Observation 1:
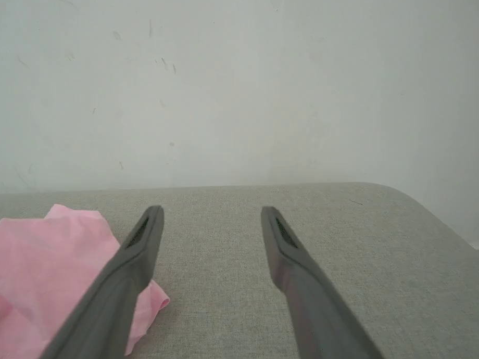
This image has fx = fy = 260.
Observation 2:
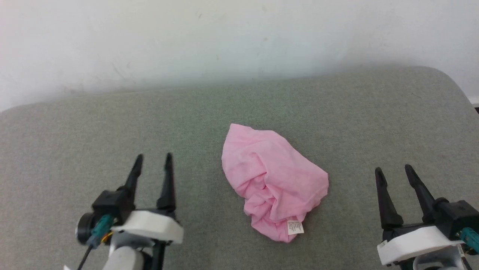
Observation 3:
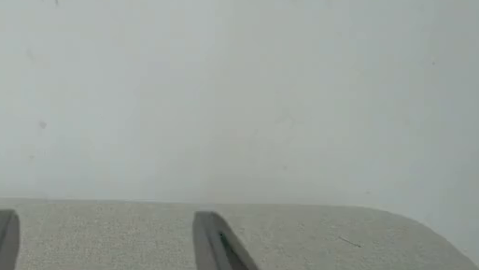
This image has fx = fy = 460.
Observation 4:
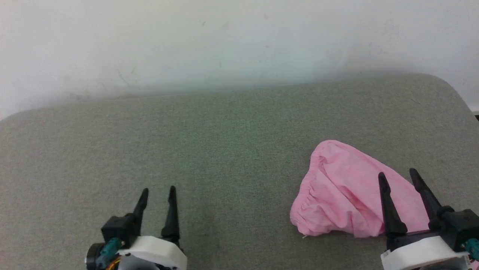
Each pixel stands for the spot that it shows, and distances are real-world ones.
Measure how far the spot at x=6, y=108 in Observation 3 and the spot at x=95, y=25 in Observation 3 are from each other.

Approximately 15.5 centimeters

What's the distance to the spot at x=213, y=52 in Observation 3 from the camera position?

Approximately 55.7 centimeters

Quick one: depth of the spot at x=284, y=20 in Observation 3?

Approximately 55.9 centimeters

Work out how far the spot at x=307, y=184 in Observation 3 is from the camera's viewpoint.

Approximately 65.5 centimeters

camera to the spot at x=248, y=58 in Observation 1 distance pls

Approximately 47.6 centimeters

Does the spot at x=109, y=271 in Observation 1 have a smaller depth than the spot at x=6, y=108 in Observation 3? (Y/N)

Y

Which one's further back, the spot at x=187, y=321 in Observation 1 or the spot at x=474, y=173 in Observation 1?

The spot at x=474, y=173 in Observation 1

